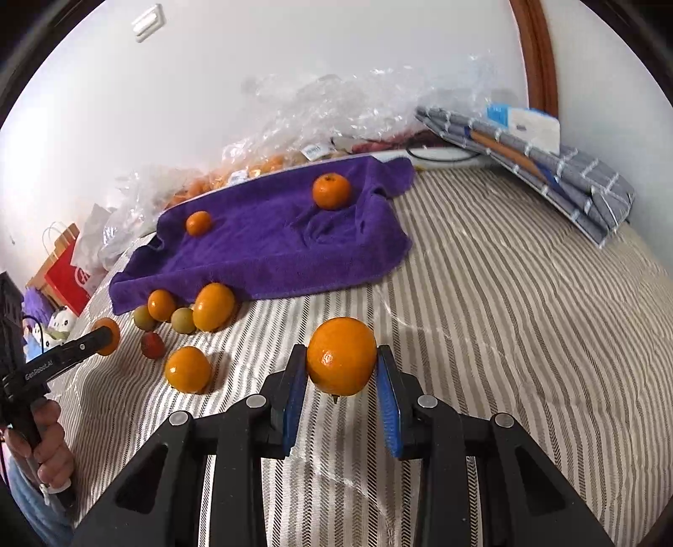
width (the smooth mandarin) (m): 0.03
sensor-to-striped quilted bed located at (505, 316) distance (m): 0.14
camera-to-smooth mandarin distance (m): 0.10
